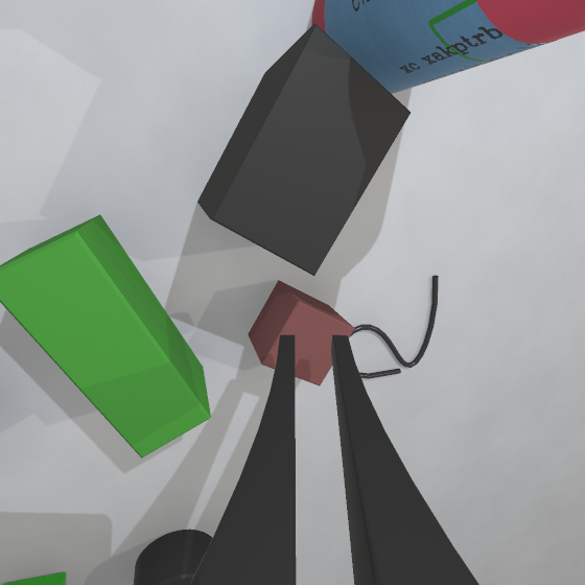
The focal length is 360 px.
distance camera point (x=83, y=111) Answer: 14.9cm
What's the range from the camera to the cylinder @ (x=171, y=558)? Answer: 21.7cm
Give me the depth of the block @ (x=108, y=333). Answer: 13.4cm
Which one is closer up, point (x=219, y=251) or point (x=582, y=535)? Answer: Point (x=219, y=251)
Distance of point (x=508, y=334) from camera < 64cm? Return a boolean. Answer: True
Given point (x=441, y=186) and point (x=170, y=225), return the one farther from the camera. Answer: Point (x=441, y=186)
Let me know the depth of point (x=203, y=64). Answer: 15.7cm
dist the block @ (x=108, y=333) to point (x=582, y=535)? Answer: 57.7cm
